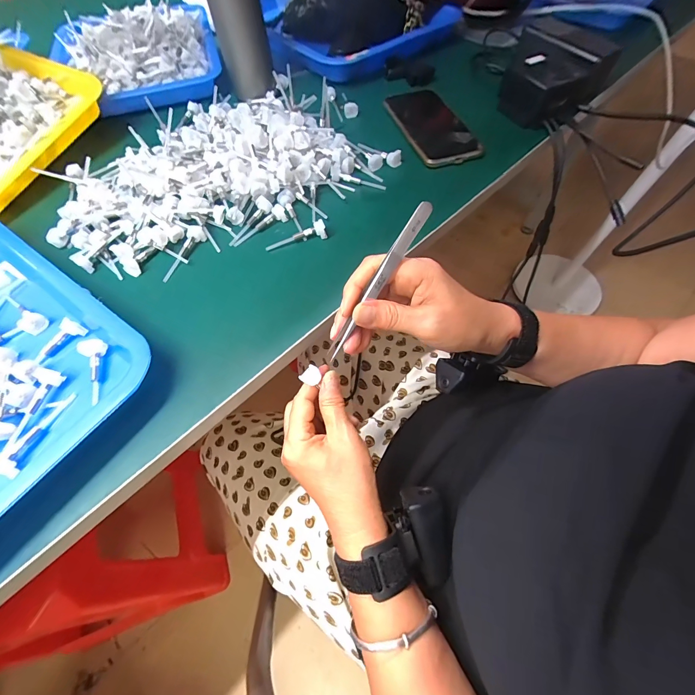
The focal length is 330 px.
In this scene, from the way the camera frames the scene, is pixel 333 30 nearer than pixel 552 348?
No

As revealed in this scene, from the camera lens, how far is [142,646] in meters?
0.771

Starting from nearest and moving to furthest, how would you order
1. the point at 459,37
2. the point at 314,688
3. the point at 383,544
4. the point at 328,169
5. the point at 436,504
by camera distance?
1. the point at 383,544
2. the point at 436,504
3. the point at 328,169
4. the point at 459,37
5. the point at 314,688

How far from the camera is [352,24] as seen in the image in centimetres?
52.0

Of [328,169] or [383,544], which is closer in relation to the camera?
[383,544]

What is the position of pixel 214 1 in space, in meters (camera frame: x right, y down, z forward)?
(-0.167, -0.432, 0.406)

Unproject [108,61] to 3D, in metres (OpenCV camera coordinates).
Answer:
(-0.350, -0.418, 0.475)

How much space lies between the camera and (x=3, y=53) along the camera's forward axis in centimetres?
43.2

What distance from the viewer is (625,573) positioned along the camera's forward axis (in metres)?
0.171

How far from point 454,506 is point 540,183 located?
119.6 centimetres

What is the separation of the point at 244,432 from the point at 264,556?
6.92 inches

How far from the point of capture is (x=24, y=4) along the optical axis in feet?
1.729

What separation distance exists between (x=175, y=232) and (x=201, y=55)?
0.391 meters

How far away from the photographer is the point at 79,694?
0.740 meters

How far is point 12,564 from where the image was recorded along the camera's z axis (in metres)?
0.211

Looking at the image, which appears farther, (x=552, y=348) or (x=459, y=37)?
(x=459, y=37)

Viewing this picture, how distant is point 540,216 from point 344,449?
4.395 feet

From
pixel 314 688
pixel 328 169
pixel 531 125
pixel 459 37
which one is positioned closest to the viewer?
pixel 328 169

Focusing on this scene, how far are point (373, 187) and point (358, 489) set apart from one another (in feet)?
1.079

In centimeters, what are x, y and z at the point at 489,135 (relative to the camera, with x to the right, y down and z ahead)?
(19.4, -29.1, 44.5)

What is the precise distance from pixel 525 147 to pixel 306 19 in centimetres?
40.2

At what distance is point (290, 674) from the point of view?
73.3 centimetres

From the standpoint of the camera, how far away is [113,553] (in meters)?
0.780
